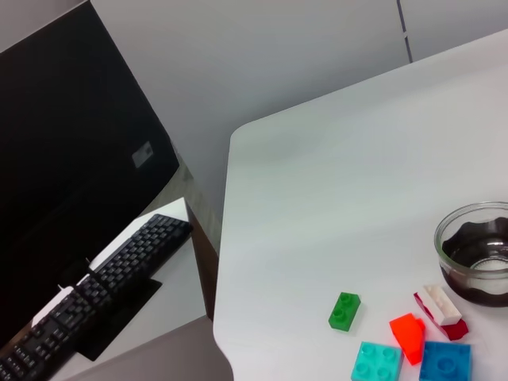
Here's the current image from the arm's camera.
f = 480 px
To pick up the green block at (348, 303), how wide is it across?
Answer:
I'd put it at 1.8 cm.
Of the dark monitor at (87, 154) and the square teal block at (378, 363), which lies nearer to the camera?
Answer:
The closer one is the square teal block.
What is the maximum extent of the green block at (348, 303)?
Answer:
3.2 cm, roughly.
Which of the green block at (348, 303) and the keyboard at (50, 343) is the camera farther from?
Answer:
the keyboard
